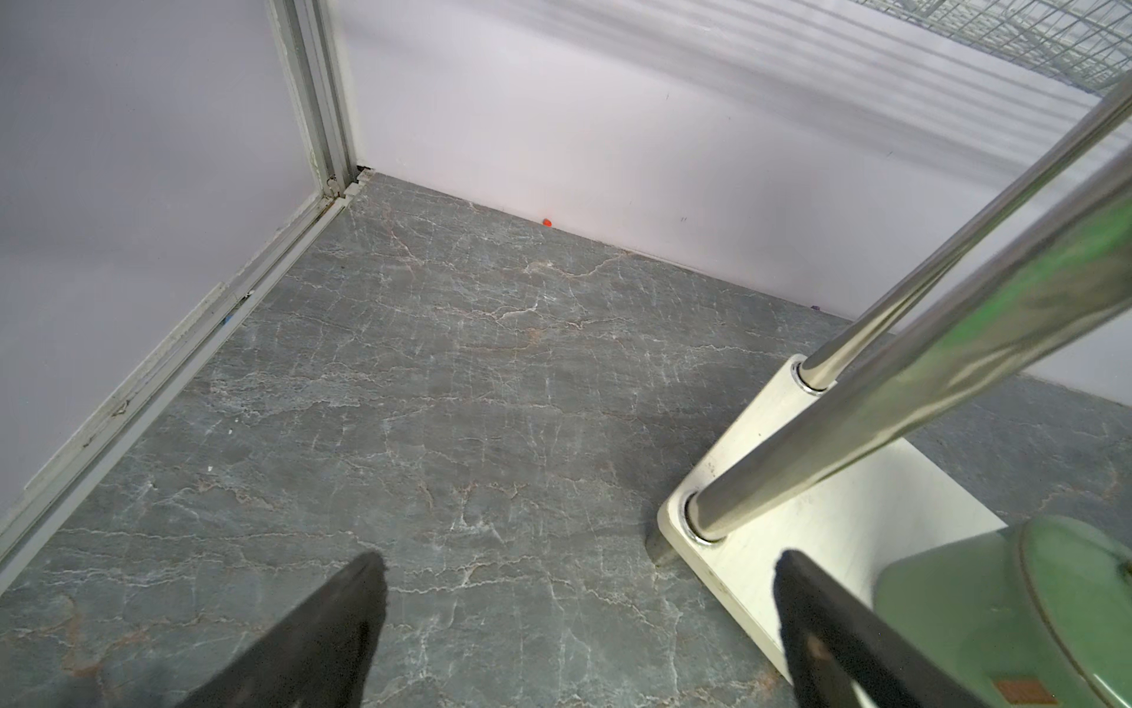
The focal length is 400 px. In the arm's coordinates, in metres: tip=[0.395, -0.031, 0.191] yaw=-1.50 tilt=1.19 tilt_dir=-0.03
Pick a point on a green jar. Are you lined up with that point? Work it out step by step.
Green jar: at (1012, 603)
Where the gripper would land if lowered straight down: (497, 652)
Offset right in the image ≈ 0.199 m
Offset up in the image ≈ 0.006 m
Image right, in the arm's axes = (cos(yaw), sin(yaw)) = (cos(-1.50), sin(-1.50)) = (0.071, -0.997)
Image up, in the arm's axes = (-sin(yaw), cos(yaw)) = (0.997, 0.071)
Move = offset right × image right + offset up × image up = 0.199 × (0.071, -0.997) + 0.006 × (0.997, 0.071) = (0.020, -0.198) m
Target = tip + move = (0.395, -0.031) + (0.020, -0.198) = (0.415, -0.229) m
Distance to move = √(0.020² + (-0.198)²) = 0.199 m
Lined up (within 0.02 m)? 0.199 ≥ 0.02, so no
